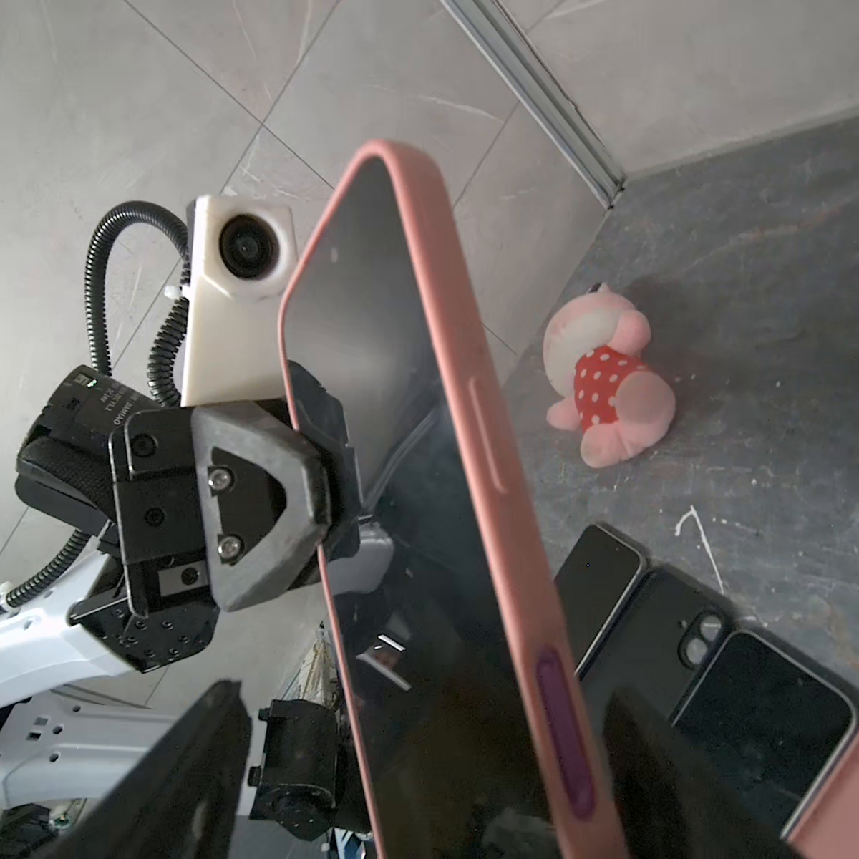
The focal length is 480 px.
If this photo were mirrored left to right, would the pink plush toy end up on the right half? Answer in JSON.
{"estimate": "no"}

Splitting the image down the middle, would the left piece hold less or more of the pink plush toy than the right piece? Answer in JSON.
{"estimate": "less"}

